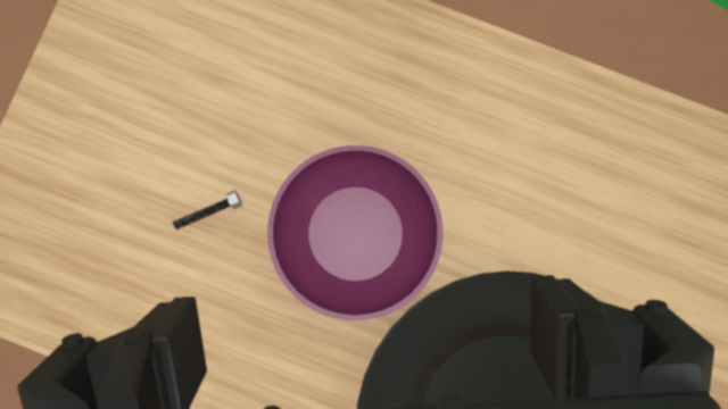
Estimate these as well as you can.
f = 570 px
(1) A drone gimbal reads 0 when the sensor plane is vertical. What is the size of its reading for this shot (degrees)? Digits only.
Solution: 85
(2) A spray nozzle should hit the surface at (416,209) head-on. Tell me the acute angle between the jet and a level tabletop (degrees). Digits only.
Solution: 38
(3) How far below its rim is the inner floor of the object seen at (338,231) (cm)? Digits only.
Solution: 2.6
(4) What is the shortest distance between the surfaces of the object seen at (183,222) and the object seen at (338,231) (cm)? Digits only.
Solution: 2.6
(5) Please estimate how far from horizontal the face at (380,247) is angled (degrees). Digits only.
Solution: 0
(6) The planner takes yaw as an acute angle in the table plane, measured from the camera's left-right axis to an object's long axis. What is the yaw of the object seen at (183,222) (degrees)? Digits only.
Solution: 24
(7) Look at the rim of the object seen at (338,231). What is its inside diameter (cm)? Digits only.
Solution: 8.8
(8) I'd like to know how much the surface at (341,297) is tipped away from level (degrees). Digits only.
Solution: 51
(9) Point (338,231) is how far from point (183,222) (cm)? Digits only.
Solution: 8.8
